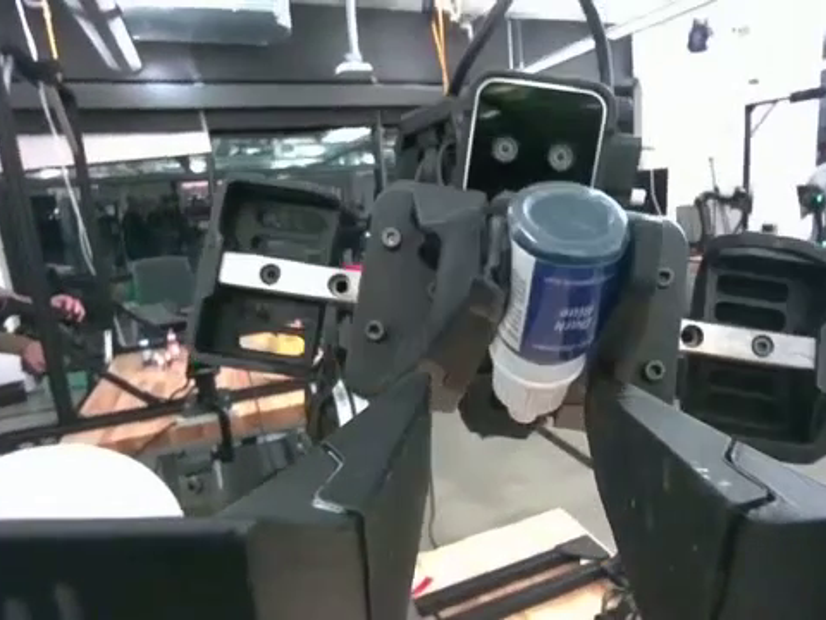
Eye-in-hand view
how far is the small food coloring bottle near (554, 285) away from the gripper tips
1.1 in
